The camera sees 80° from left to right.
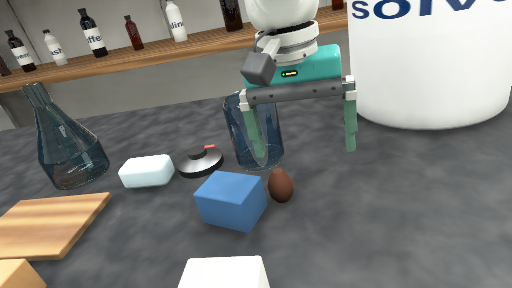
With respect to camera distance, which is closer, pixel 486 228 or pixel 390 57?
pixel 486 228

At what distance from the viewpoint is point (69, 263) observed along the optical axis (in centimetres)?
43.2

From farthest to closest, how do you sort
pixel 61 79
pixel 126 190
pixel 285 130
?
pixel 61 79, pixel 285 130, pixel 126 190

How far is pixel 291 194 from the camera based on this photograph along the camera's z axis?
444 mm

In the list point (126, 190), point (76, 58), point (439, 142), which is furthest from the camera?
point (76, 58)

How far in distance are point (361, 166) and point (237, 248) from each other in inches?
9.34

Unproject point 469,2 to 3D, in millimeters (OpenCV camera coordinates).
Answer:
(297, -197, 424)

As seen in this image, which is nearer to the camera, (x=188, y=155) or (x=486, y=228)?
(x=486, y=228)

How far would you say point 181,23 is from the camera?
62.38 inches

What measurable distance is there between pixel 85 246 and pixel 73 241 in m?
0.023

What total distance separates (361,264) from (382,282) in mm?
28

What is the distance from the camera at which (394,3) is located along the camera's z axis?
1.513 ft

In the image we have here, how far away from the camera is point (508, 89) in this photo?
1.705ft

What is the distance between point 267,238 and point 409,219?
0.179 meters

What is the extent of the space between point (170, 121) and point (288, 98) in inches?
21.72

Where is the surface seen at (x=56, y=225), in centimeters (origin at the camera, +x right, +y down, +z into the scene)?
(-32.4, 13.2, 49.4)

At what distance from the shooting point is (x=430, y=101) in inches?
19.86

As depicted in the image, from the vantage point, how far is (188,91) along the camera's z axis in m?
2.138

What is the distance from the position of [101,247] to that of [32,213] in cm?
19.6

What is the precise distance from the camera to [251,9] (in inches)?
12.33

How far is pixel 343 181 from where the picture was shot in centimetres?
46.6

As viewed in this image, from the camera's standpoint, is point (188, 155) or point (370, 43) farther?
point (188, 155)

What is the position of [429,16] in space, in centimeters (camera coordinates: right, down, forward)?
(25.3, -18.6, 44.4)
